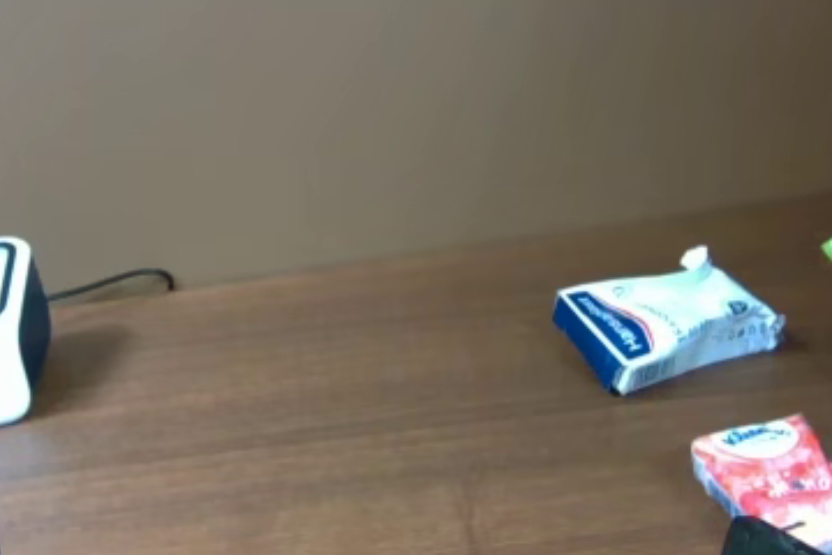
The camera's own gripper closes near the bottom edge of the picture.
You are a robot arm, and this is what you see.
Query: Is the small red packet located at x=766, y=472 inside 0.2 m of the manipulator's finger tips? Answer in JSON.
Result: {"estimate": false}
